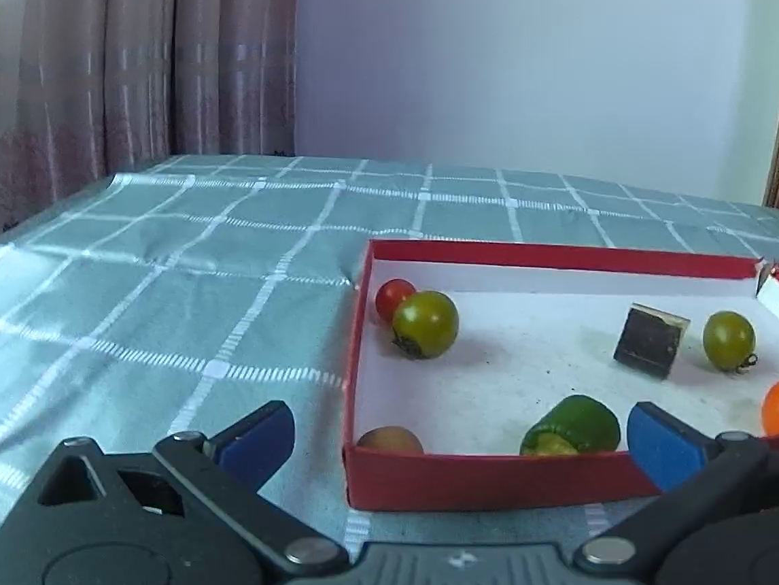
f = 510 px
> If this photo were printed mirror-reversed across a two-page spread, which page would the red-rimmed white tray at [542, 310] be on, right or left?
Left
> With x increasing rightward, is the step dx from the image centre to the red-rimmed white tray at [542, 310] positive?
Yes
